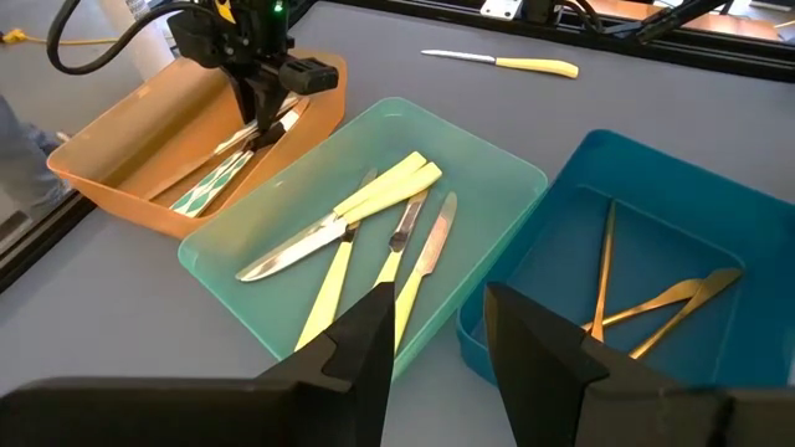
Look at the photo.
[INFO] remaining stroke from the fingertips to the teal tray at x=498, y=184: 29.5 centimetres
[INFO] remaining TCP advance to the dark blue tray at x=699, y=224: 25.3 centimetres
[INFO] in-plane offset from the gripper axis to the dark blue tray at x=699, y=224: 26.6 centimetres right, then 6.8 centimetres down
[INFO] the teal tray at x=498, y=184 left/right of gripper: Right
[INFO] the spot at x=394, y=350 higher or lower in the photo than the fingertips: Lower
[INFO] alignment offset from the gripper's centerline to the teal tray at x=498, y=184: 8.6 centimetres right, then 4.1 centimetres down
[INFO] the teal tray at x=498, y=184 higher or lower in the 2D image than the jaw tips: Higher
